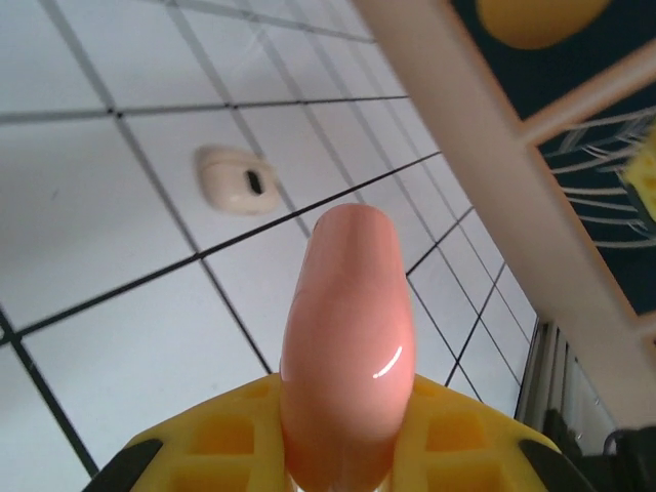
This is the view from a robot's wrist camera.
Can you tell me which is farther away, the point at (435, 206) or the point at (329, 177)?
point at (435, 206)
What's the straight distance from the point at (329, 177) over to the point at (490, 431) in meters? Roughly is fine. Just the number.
0.33
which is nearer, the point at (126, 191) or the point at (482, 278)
point at (126, 191)
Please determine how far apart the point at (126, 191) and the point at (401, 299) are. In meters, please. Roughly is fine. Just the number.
0.20
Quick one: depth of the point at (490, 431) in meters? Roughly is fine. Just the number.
0.06
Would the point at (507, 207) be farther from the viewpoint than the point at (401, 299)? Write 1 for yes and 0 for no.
1
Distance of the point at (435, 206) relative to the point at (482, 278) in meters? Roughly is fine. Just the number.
0.12
